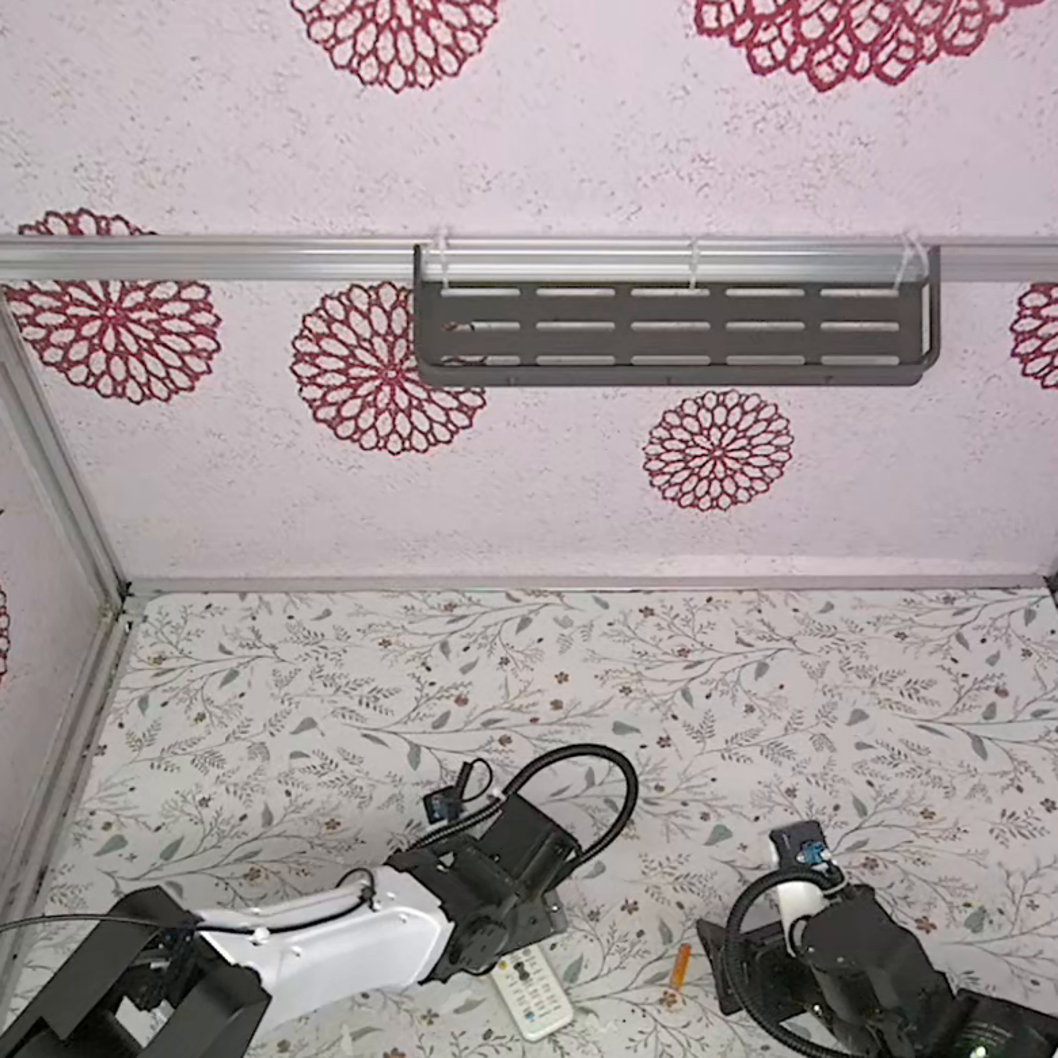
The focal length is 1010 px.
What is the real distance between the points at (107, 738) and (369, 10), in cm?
74.3
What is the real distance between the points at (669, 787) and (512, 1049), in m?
0.314
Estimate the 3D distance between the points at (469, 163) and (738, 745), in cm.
62.8
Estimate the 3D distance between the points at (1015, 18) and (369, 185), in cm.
55.1
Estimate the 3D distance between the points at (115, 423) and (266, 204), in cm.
32.0
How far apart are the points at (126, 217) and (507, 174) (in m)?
0.354
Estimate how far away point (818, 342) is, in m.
0.955
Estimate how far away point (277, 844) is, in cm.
102.0
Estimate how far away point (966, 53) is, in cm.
83.2
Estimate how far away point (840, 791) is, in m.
1.051
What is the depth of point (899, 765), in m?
1.071
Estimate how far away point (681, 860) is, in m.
0.994
